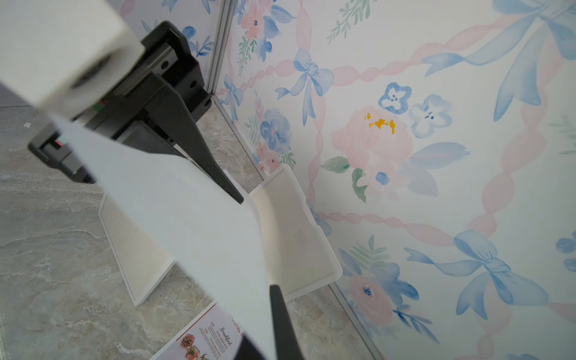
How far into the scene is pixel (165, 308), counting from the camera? Pixel (165, 308) sits about 448 millimeters away.
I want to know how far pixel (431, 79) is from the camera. Roughly 386 millimeters from the viewpoint.
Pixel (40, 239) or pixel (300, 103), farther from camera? Pixel (300, 103) is the farther one.
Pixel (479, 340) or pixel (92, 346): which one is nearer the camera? Pixel (92, 346) is nearer the lens.
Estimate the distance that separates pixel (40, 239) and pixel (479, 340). It's about 953 millimeters.
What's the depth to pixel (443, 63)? It's roughly 368 millimeters from the lens.
